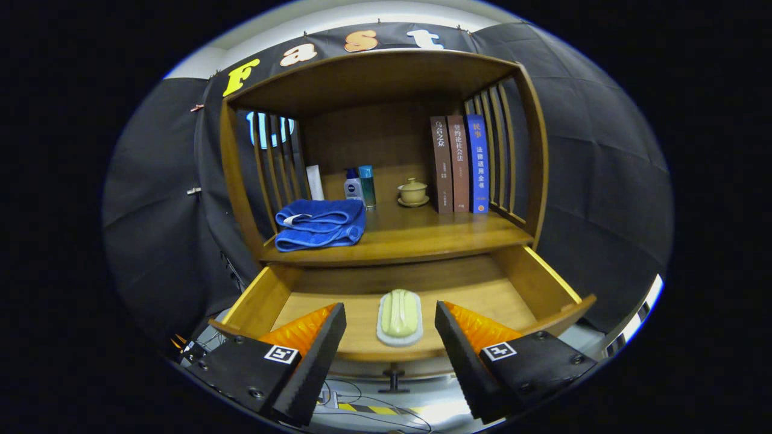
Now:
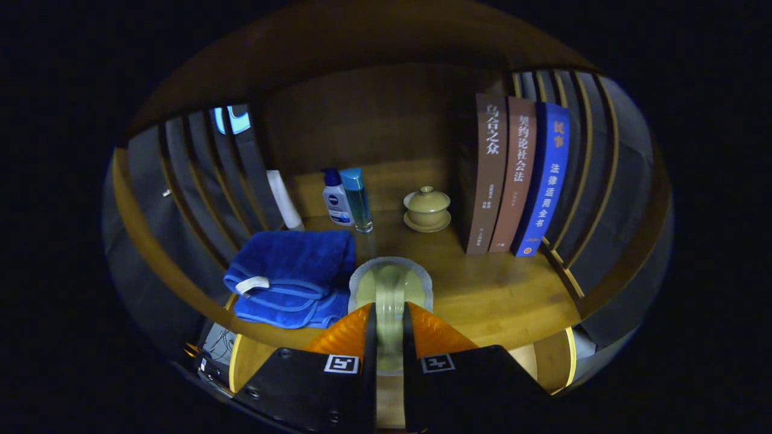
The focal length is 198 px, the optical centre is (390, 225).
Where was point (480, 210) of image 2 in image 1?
[440, 179]
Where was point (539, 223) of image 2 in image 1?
[481, 185]
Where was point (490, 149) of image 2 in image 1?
[439, 144]
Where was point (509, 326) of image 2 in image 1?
[471, 237]
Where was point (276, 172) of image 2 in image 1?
[315, 166]
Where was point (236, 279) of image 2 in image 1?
[286, 216]
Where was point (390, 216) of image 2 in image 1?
[389, 204]
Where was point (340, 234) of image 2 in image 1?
[357, 201]
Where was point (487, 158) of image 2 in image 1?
[438, 149]
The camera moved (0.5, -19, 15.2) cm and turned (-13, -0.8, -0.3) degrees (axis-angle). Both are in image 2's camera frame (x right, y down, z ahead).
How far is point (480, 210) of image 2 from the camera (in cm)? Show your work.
In image 1: (440, 179)
Lens distortion: too large to triangulate
Estimated depth ≈ 23.9 cm
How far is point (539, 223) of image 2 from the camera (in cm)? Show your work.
In image 1: (481, 185)
Lens distortion: too large to triangulate
Estimated depth ≈ 22.1 cm
